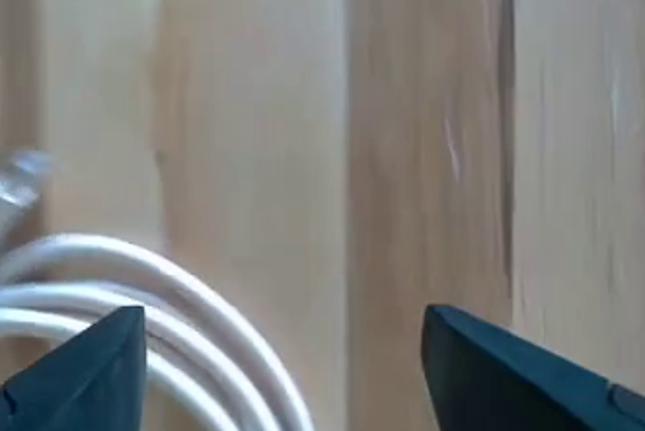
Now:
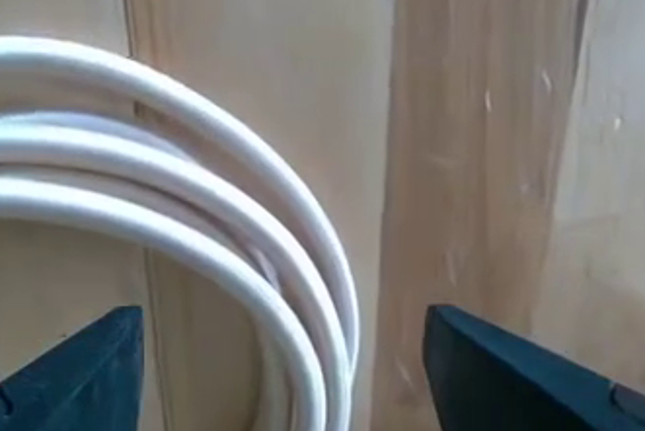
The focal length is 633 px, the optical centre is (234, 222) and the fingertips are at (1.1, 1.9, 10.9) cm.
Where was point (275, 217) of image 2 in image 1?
[250, 378]
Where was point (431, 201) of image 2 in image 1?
[397, 391]
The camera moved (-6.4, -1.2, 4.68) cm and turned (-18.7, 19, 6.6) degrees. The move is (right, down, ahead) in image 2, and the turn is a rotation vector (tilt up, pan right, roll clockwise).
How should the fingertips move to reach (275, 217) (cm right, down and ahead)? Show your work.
Match in image 1: (250, 378)
Lens distortion: small
Without the rotation = (250, 378) rotated by (18.7, -19, -6.6) degrees = (41, 179)
Parallax in x = 41 - 275 = -234 px
Pixels from centre = 41 - 234 = -193 px
Depth = (focal length * move right - pixels from centre * move ahead) / parallax = (633 * (-6.4) - (-193) * 4.68) / (-234) = (-4051.2 - (-903.24)) / (-234) = -3147.96 / (-234) = 13.5 cm
Right of the camera = (x - centre x) * depth / focal length = (275 - 234) * 13.5 / 633 = 0.9 cm
Down from the camera = (y - centre y) * depth / focal length = (217 - 222) * 13.5 / 633 = -0.1 cm
Offset = (right, down, depth) - fingertips = (0.9, -0.1, 13.5) - (1.1, 1.9, 10.9) = (-0.2, -2.0, 2.6) cm
Is that point where the fingertips would close? no
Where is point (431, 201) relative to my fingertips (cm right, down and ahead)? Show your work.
Match in image 1: (397, 391)
Lens distortion: small
Without the rotation = (397, 391) rotated by (18.7, -19, -6.6) degrees = (186, 171)
Parallax in x = 186 - 431 = -245 px
Pixels from centre = 186 - 234 = -48 px
Depth = (focal length * move right - pixels from centre * move ahead) / parallax = (633 * (-6.4) - (-48) * 4.68) / (-245) = (-4051.2 - (-224.64)) / (-245) = -3826.56 / (-245) = 15.6 cm
Right of the camera = (x - centre x) * depth / focal length = (431 - 234) * 15.6 / 633 = 4.9 cm
Down from the camera = (y - centre y) * depth / focal length = (201 - 222) * 15.6 / 633 = -0.5 cm
Offset = (right, down, depth) - fingertips = (4.9, -0.5, 15.6) - (1.1, 1.9, 10.9) = (3.8, -2.4, 4.7) cm
Is that point where the fingertips would close? no
